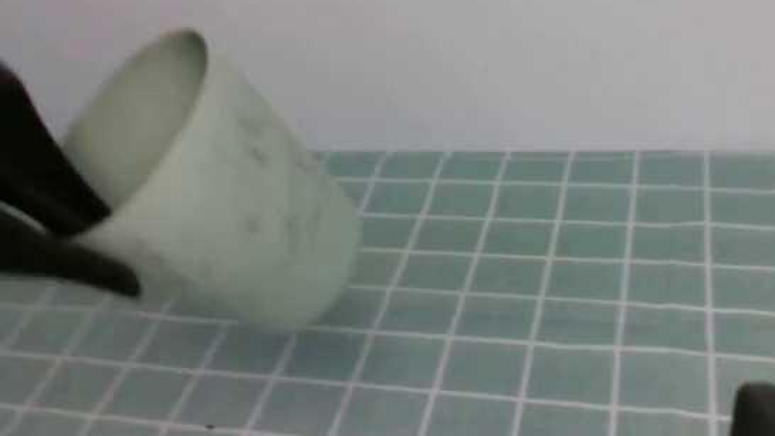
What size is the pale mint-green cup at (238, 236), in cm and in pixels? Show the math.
Physical size ≈ 12.0 cm
Edge pixels: (97, 95), (318, 316)
Size in pixels = sqrt((318 - 97)^2 + (316 - 95)^2) = 313 px
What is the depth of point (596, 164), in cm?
63.6
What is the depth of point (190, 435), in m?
0.474
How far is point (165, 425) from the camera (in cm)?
48.2
